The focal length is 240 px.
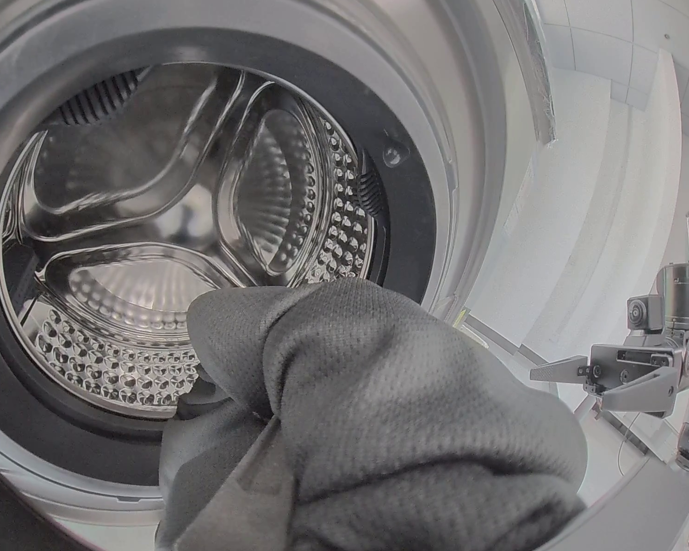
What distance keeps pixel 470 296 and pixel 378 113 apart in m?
0.241

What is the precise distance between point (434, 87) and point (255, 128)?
0.300 meters

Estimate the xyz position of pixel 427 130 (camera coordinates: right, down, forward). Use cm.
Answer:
(4.2, -7.0, 10.5)

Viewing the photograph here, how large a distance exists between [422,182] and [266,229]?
338 millimetres

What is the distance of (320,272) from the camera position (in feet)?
1.531

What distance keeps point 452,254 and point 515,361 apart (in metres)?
2.217

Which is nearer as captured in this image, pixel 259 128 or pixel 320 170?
pixel 259 128

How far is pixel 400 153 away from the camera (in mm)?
118

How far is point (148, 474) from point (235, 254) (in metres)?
0.328

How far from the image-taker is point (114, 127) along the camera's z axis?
0.182 m

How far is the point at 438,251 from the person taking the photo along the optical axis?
16.9 centimetres

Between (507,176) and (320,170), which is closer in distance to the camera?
(507,176)

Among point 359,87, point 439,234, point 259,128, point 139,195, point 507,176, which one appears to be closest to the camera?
point 359,87

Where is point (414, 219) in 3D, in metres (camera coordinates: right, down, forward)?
(0.047, -0.037, 0.157)

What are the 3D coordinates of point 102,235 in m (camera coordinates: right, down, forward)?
(-0.329, -0.057, 0.227)

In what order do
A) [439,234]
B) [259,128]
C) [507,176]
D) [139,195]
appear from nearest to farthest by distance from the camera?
[439,234]
[507,176]
[139,195]
[259,128]

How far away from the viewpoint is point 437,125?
11.5 centimetres

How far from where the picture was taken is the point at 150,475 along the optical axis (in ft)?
0.375

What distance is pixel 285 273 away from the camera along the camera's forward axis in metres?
0.477

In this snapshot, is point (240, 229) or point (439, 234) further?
point (240, 229)

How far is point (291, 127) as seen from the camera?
0.352 meters

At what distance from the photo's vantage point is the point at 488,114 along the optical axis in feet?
0.442

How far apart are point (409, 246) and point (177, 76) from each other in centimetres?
34.8
